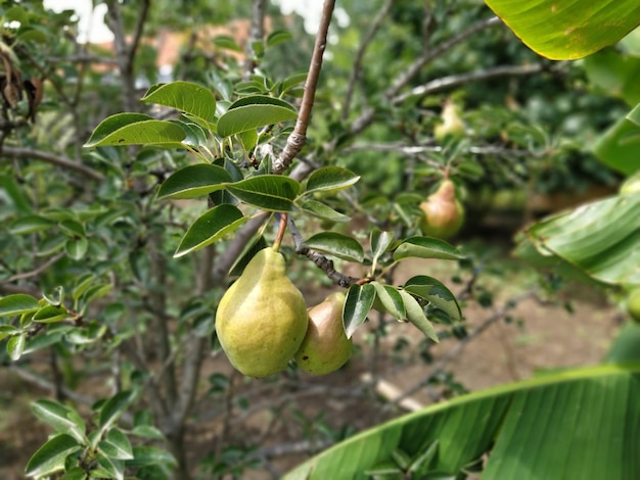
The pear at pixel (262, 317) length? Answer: Around 4in
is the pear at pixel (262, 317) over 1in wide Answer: Yes
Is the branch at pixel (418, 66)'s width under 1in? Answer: Yes
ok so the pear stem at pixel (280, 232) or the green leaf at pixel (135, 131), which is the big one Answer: The green leaf
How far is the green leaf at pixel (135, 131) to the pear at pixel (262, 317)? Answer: Around 6in
